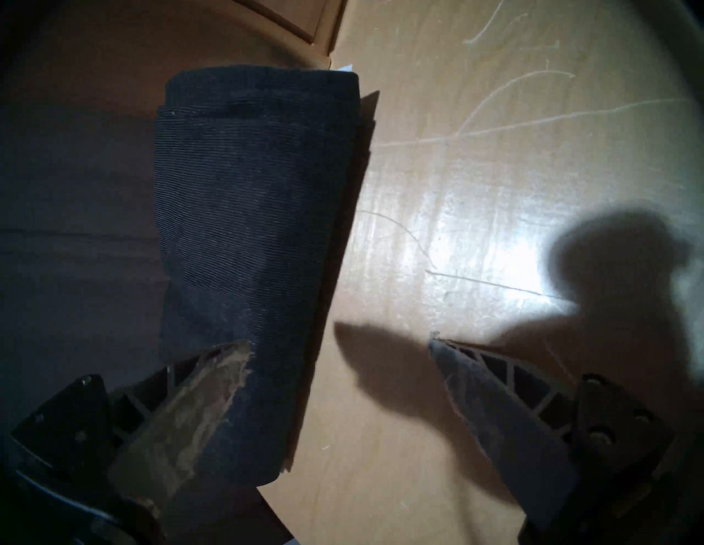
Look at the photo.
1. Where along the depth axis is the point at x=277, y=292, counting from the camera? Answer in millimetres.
153 mm
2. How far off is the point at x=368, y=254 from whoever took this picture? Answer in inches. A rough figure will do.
6 in
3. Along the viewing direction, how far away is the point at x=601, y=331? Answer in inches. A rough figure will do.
3 in
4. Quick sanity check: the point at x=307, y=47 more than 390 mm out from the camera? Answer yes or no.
no
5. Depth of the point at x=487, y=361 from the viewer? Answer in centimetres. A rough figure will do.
9 cm
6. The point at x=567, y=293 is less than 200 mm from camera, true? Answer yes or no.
yes
